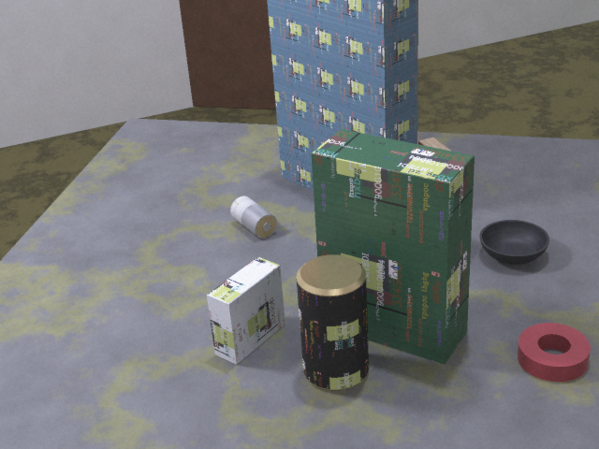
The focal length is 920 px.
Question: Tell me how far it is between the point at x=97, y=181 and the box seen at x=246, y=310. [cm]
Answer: 46.8 cm

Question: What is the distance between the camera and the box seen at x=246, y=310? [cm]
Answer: 93.4 cm

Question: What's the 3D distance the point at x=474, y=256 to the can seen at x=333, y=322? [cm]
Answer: 29.7 cm

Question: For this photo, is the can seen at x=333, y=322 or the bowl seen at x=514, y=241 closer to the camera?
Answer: the can

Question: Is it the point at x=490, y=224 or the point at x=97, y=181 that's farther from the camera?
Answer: the point at x=97, y=181

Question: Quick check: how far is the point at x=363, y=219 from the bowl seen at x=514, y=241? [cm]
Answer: 29.0 cm

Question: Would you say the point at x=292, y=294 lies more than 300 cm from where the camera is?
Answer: no

